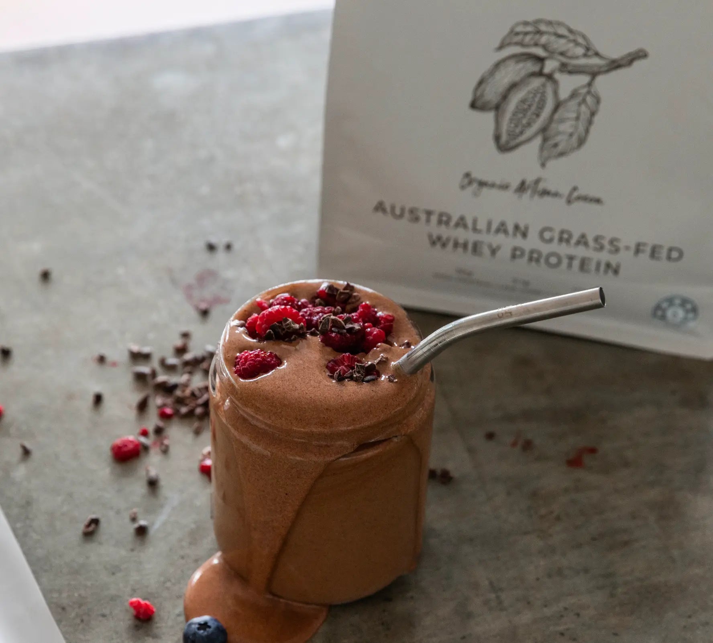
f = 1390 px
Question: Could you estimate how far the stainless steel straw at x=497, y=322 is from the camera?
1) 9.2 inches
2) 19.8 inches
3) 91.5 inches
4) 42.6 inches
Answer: 2)

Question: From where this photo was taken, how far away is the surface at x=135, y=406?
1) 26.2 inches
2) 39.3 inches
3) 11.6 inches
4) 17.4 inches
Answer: 1)

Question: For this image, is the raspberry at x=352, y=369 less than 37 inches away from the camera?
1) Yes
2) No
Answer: 1)

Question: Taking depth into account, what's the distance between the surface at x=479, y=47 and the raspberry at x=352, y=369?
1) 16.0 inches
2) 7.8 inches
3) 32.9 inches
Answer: 2)

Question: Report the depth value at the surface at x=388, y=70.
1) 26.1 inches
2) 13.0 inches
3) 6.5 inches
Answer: 1)

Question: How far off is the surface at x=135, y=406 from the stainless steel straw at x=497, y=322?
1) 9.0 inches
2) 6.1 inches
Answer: 1)

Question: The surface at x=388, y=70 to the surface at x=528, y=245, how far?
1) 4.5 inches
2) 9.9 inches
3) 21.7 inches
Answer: 1)

